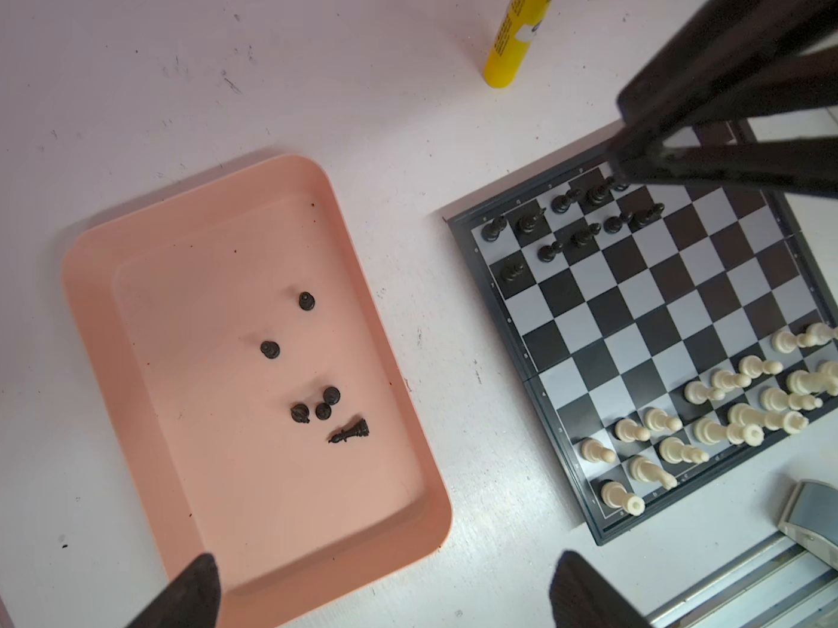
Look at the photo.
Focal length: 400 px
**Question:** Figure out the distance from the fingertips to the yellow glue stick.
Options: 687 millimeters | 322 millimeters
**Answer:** 322 millimeters

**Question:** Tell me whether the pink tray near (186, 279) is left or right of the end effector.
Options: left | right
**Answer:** left

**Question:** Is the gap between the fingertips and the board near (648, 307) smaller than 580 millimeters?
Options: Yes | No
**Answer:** Yes

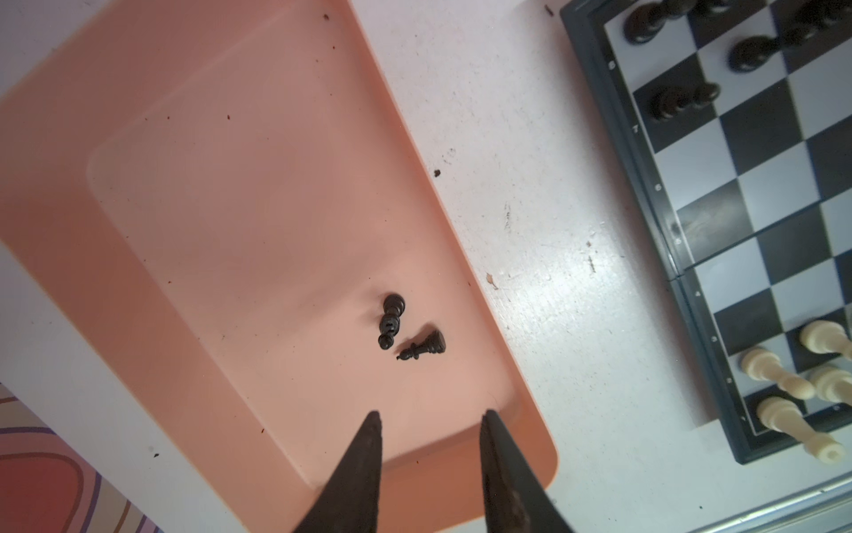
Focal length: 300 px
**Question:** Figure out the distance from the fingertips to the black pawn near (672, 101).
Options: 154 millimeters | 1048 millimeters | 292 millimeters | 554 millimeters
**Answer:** 154 millimeters

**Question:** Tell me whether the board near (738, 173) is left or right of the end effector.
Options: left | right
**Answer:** right

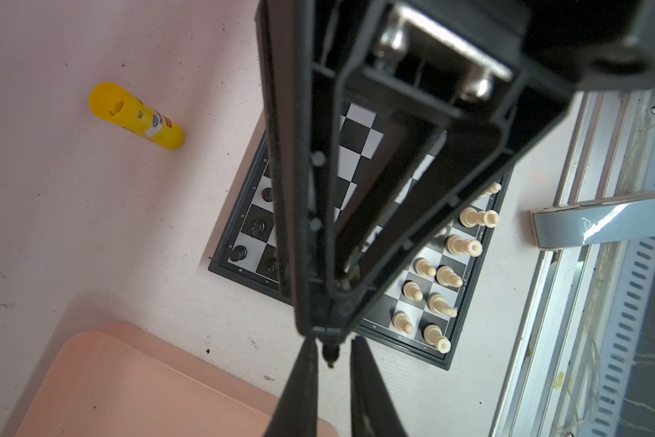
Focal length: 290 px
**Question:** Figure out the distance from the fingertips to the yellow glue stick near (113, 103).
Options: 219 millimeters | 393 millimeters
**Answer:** 219 millimeters

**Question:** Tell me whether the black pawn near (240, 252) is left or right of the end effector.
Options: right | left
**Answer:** left

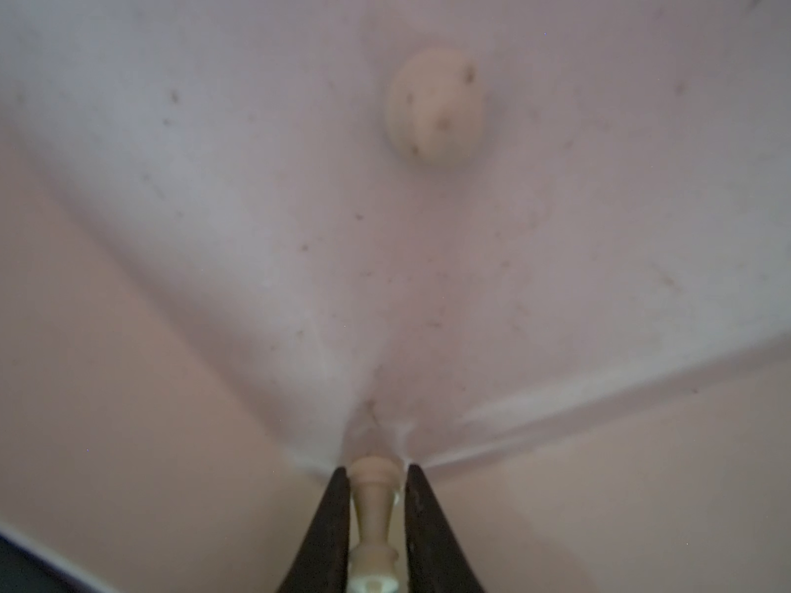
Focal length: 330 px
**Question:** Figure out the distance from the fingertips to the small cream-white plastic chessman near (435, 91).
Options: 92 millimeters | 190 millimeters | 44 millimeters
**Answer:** 92 millimeters

